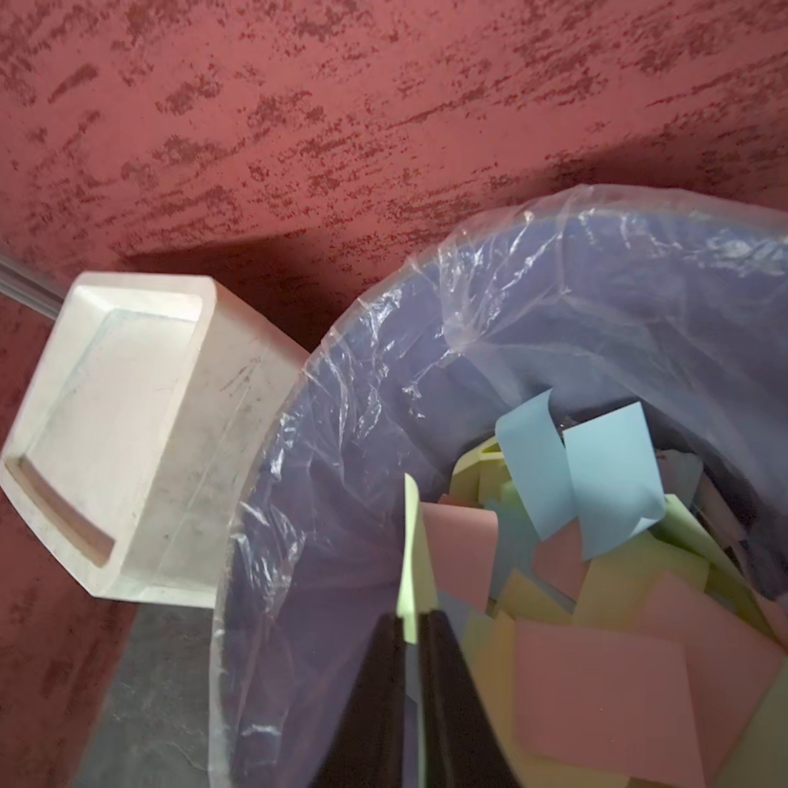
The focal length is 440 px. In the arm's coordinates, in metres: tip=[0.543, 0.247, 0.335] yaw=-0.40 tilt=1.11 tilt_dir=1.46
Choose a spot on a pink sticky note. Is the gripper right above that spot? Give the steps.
Pink sticky note: pixel (604, 712)
Spot straight below the gripper: (563, 670)
Offset right in the picture ≈ 0.014 m
Offset up in the picture ≈ -0.015 m
Picture right, in the arm's axes = (cos(yaw), sin(yaw)) = (cos(-0.40), sin(-0.40)) = (0.921, -0.389)
Picture up, in the arm's axes = (-sin(yaw), cos(yaw)) = (0.389, 0.921)
Move = offset right × picture right + offset up × picture up = 0.014 × (0.921, -0.389) + (-0.015) × (0.389, 0.921) = (0.007, -0.019) m
Goal = tip + move = (0.543, 0.247) + (0.007, -0.019) = (0.550, 0.228) m
Length of the move = √(0.007² + (-0.019)²) = 0.02025 m
Lined up (within 0.02 m)? 0.02025 ≥ 0.02, so no
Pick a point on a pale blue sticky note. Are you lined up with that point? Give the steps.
Pale blue sticky note: pixel (612, 463)
Spot straight below the gripper: (563, 670)
Offset right in the picture ≈ 0.039 m
Offset up in the picture ≈ 0.093 m
Picture right, in the arm's axes = (cos(yaw), sin(yaw)) = (cos(-0.40), sin(-0.40)) = (0.921, -0.389)
Picture up, in the arm's axes = (-sin(yaw), cos(yaw)) = (0.389, 0.921)
Move = offset right × picture right + offset up × picture up = 0.039 × (0.921, -0.389) + 0.093 × (0.389, 0.921) = (0.072, 0.070) m
Goal = tip + move = (0.543, 0.247) + (0.072, 0.070) = (0.615, 0.317) m
Length of the move = √(0.072² + 0.070²) = 0.100 m
Lined up (within 0.02 m)? 0.100 ≥ 0.02, so no
